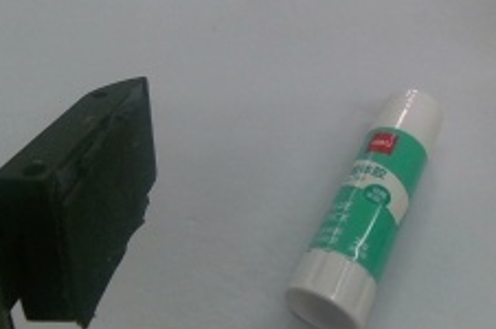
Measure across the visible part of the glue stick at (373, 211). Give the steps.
True size ~ 2.1 cm
Edge pixels: (339, 194), (398, 224)
Apparent size = sqrt((398 - 339)**2 + (224 - 194)**2) = 66 px
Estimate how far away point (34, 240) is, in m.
0.07
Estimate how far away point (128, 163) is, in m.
0.09
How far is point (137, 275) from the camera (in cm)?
15.3
